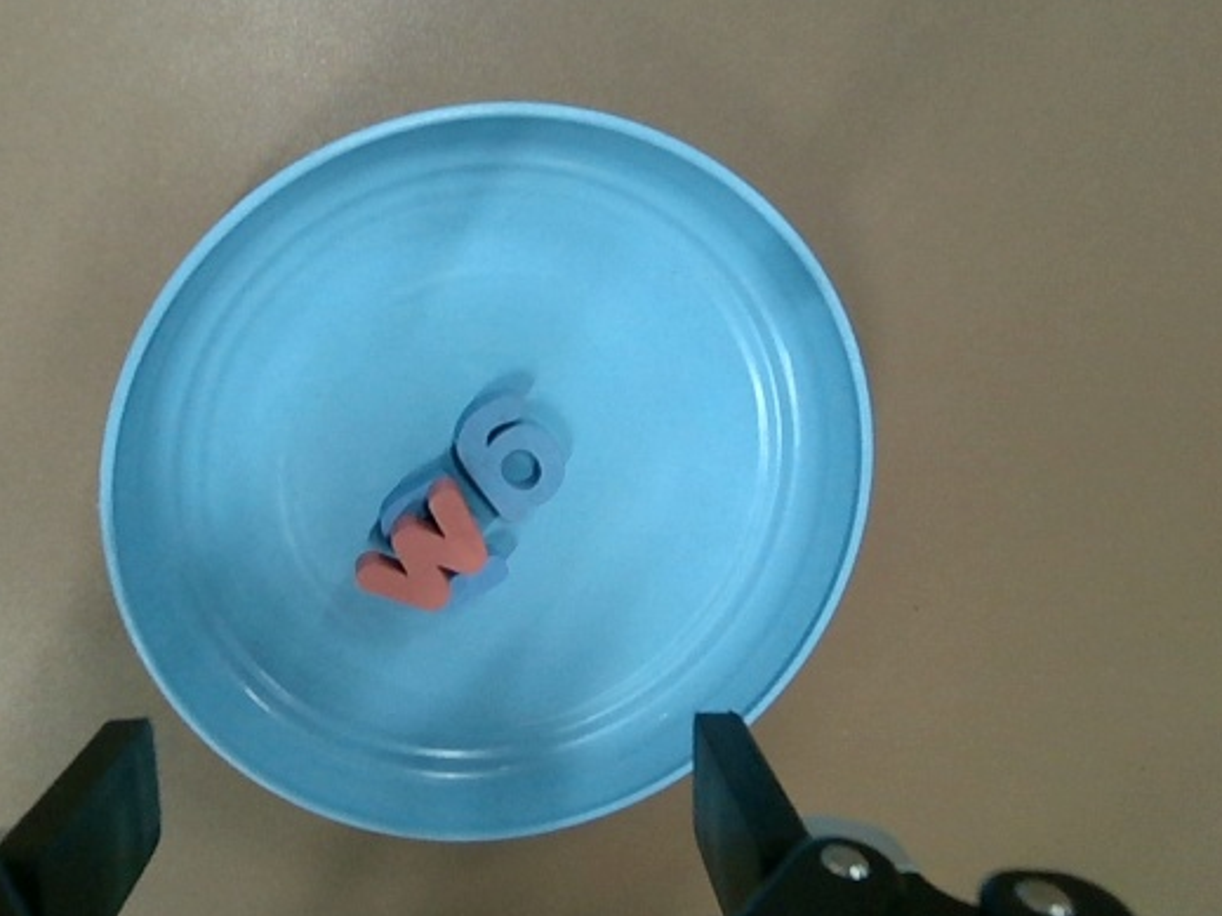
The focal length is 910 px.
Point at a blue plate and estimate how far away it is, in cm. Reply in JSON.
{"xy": [453, 250], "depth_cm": 23.2}
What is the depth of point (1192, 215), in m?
0.268
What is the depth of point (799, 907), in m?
0.096
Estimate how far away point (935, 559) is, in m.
0.285
